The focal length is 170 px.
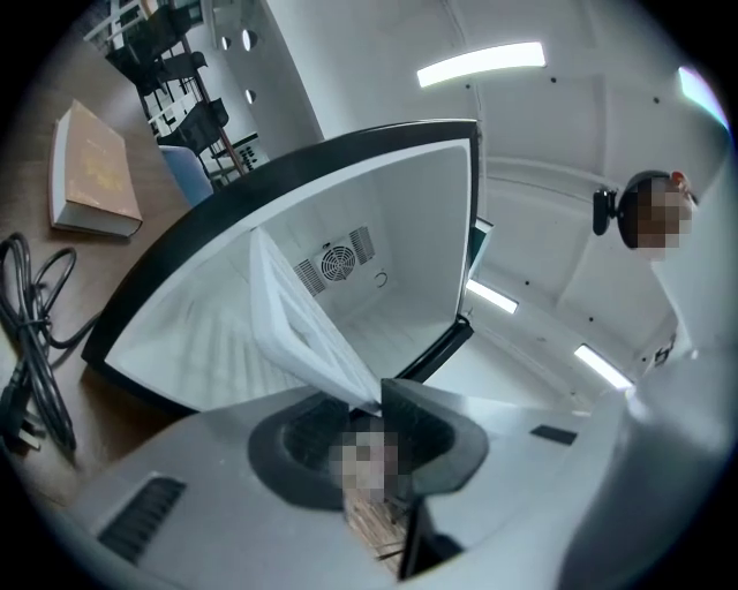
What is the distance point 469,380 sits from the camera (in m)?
2.65

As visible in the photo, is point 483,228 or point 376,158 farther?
point 483,228

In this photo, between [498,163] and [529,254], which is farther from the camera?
[529,254]

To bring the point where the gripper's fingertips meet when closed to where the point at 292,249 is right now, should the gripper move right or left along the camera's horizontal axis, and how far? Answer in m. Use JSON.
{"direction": "left", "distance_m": 0.152}

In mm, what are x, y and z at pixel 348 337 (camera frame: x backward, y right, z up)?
(-446, -52, -114)

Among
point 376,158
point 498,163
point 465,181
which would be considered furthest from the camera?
point 498,163

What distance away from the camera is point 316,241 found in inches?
12.84

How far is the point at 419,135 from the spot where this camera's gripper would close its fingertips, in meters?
0.20

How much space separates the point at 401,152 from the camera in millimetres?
119

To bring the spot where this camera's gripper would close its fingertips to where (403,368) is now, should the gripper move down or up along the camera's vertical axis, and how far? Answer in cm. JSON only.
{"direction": "down", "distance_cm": 11.0}

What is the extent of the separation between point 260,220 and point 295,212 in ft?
0.69

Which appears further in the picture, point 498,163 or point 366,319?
point 498,163

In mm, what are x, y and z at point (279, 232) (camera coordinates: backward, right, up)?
(-276, -156, 108)

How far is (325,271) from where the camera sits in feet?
1.22

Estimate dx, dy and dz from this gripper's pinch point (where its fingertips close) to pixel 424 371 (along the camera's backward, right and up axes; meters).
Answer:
(-0.250, 0.117, -0.121)

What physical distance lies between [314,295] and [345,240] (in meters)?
0.14

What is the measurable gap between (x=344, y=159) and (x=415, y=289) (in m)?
0.39

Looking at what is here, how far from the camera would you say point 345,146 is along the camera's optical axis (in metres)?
0.10

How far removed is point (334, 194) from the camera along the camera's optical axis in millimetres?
295

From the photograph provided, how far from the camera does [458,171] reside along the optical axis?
17.9 centimetres

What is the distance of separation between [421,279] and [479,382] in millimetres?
3252

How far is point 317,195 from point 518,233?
8.130ft

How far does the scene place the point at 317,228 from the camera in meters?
0.31

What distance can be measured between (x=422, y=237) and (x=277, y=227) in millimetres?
265

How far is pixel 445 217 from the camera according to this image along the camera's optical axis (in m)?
0.24

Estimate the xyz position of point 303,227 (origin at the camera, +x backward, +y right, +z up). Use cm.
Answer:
(-29.7, -11.9, 12.2)

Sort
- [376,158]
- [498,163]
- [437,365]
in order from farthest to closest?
[498,163]
[437,365]
[376,158]
